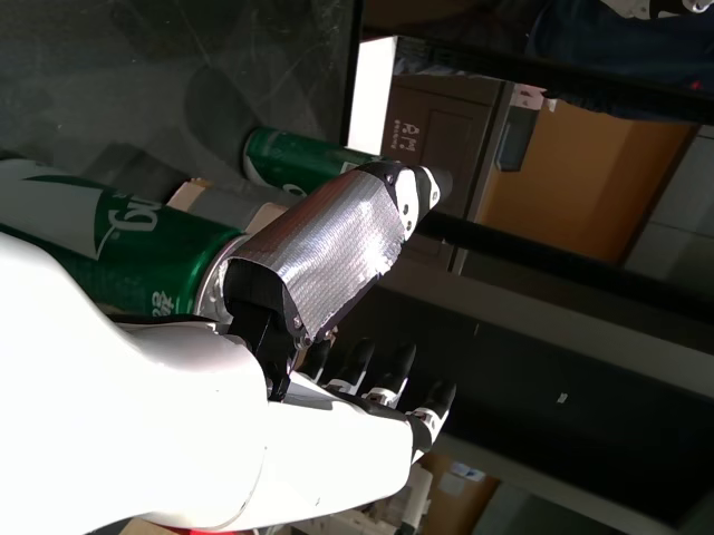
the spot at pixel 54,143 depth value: 21.6 centimetres.
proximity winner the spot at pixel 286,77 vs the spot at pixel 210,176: The spot at pixel 210,176.
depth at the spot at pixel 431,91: 180.8 centimetres.
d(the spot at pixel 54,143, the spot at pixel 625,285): 73.6 centimetres.
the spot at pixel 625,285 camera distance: 67.8 centimetres.
